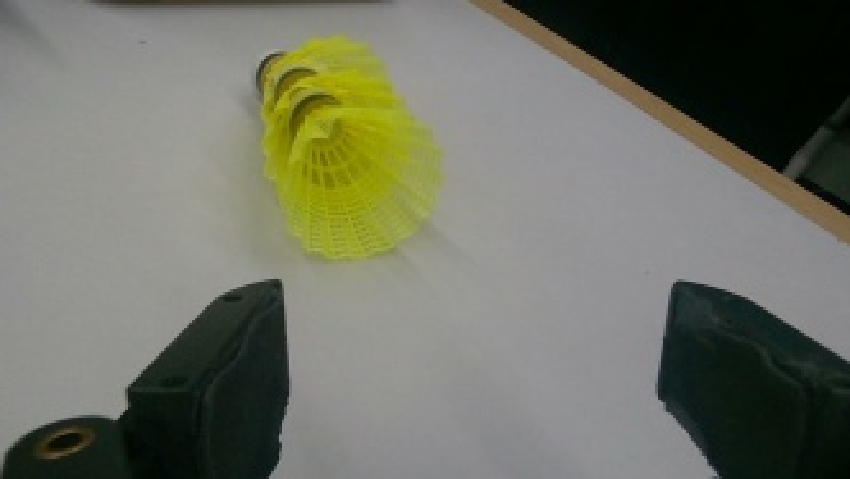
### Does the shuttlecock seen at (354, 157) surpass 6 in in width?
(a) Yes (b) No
b

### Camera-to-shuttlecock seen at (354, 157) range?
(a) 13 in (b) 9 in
b

